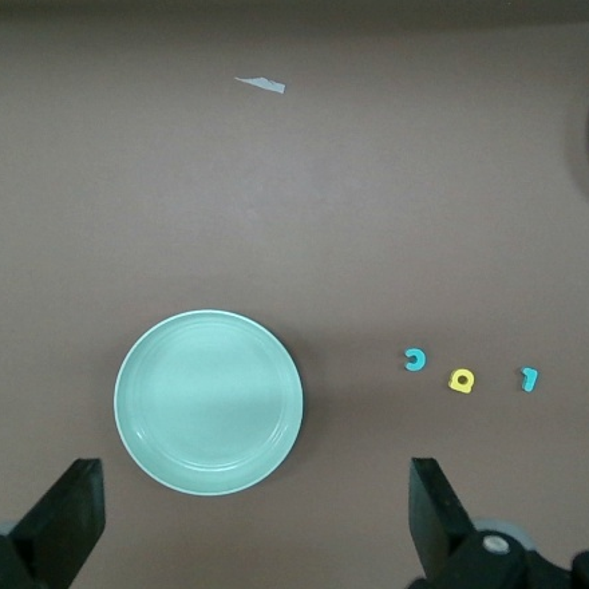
camera-to-green plate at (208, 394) distance (cm): 56.4
